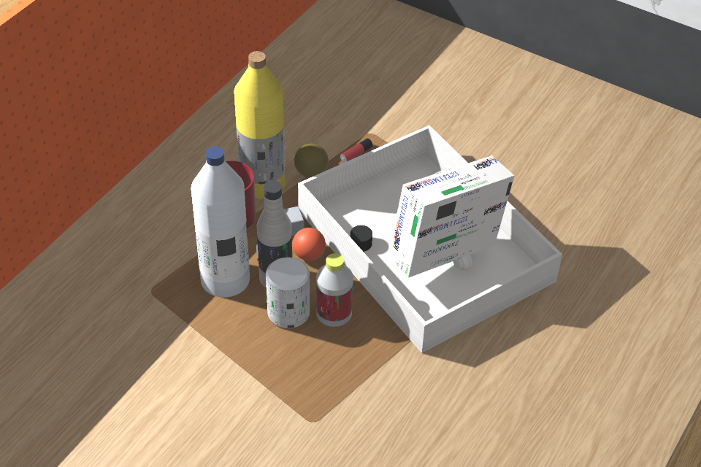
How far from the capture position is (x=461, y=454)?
1957 mm

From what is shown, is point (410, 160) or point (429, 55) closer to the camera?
point (410, 160)

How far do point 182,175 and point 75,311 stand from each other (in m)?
0.378

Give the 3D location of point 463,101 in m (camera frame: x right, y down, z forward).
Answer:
(0.235, -0.276, 2.544)

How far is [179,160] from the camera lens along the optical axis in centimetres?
240.7

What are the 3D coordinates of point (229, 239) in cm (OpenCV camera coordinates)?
(-20.4, 1.0, 206.3)

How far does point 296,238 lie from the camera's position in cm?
220.1

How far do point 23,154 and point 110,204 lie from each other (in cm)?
20.8

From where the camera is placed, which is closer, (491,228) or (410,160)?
(491,228)

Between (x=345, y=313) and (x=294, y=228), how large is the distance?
0.749 ft

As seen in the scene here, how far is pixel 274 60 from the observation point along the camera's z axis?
2.623m

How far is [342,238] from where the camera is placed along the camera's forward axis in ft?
7.170

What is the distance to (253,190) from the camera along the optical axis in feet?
7.362

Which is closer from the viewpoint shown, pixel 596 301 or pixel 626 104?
pixel 596 301

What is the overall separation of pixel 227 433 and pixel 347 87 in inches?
34.92

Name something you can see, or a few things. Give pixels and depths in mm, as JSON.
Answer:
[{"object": "can", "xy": [288, 292], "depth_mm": 2048}]

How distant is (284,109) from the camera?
2516 mm

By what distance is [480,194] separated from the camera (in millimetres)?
2091
